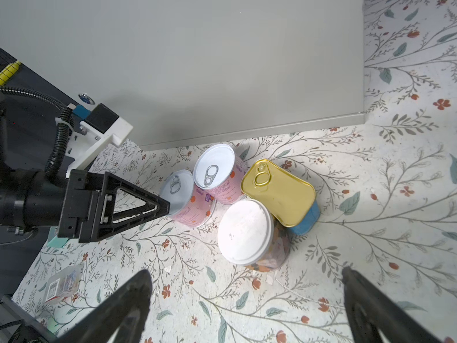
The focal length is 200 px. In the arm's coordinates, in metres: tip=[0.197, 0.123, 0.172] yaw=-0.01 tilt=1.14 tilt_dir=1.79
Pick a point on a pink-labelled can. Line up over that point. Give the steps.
Pink-labelled can: pixel (219, 172)
Spot straight below the gripper: (312, 300)
Gap right in the image ≈ -0.095 m
Gap up in the image ≈ 0.151 m
Image right, in the arm's axes = (cos(yaw), sin(yaw)) = (cos(-0.01), sin(-0.01)) = (1.000, -0.010)
Image up, in the arm's axes = (-sin(yaw), cos(yaw)) = (0.010, 1.000)
Move = gap right * image right + gap up * image up = -0.095 * (1.000, -0.010) + 0.151 * (0.010, 1.000) = (-0.093, 0.152) m
Goal = tip + move = (0.197, 0.123) + (-0.093, 0.152) = (0.104, 0.275) m
Length of the move = sqrt((-0.093)^2 + 0.152^2) = 0.178 m
Lined up before the move (within 0.02 m)? 0.178 >= 0.02, so no
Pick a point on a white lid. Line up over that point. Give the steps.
White lid: pixel (246, 226)
Spot straight below the gripper: (312, 300)
Gap right in the image ≈ -0.044 m
Gap up in the image ≈ 0.061 m
Image right, in the arm's axes = (cos(yaw), sin(yaw)) = (cos(-0.01), sin(-0.01)) = (1.000, -0.010)
Image up, in the arm's axes = (-sin(yaw), cos(yaw)) = (0.010, 1.000)
Move = gap right * image right + gap up * image up = -0.044 * (1.000, -0.010) + 0.061 * (0.010, 1.000) = (-0.043, 0.061) m
Goal = tip + move = (0.197, 0.123) + (-0.043, 0.061) = (0.154, 0.184) m
Length of the move = sqrt((-0.043)^2 + 0.061^2) = 0.075 m
Lined up before the move (within 0.02 m)? 0.075 >= 0.02, so no
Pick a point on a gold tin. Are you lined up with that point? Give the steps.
Gold tin: pixel (286, 193)
Spot straight below the gripper: (312, 300)
Gap right in the image ≈ -0.002 m
Gap up in the image ≈ 0.100 m
Image right, in the arm's axes = (cos(yaw), sin(yaw)) = (cos(-0.01), sin(-0.01)) = (1.000, -0.010)
Image up, in the arm's axes = (-sin(yaw), cos(yaw)) = (0.010, 1.000)
Move = gap right * image right + gap up * image up = -0.002 * (1.000, -0.010) + 0.100 * (0.010, 1.000) = (-0.001, 0.100) m
Goal = tip + move = (0.197, 0.123) + (-0.001, 0.100) = (0.196, 0.223) m
Length of the move = sqrt((-0.001)^2 + 0.100^2) = 0.100 m
Lined up (within 0.02 m)? 0.100 >= 0.02, so no
